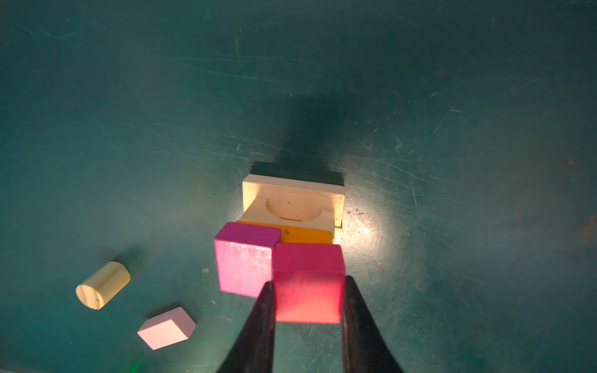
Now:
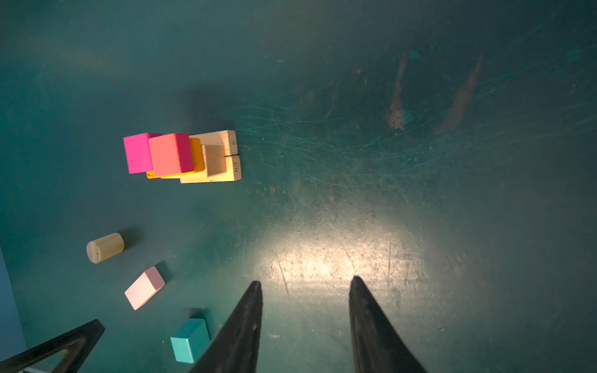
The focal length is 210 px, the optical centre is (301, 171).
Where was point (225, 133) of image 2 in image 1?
[339, 198]
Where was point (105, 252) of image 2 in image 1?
[108, 294]
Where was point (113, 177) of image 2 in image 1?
[110, 194]
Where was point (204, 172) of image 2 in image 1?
hidden
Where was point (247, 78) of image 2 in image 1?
[388, 119]
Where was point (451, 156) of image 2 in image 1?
out of view
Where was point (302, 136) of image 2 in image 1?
[447, 219]
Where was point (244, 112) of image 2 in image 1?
[367, 165]
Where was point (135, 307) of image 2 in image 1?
[154, 347]
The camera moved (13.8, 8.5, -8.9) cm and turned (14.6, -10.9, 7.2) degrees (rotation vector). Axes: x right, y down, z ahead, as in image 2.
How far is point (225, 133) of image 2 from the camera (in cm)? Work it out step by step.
Match in image 1: (339, 198)
Lens distortion: small
Without the rotation = (339, 198) rotated by (-14.6, 10.9, -7.2) degrees = (394, 250)
Parallax in x = 394 − 225 = 169 px
Pixels from centre = 394 − 301 = 93 px
Depth = (focal length × move right − pixels from centre × move ahead) / parallax = (210 × 13.8 − 93 × (-8.9)) / 169 = (2898 − (-827.7)) / 169 = 3725.7 / 169 = 22.0 cm
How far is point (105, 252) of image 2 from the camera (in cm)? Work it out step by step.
Match in image 1: (108, 294)
Lens distortion: small, but non-square pixels can throw off triangulation
Estimated depth ≈ 29.2 cm
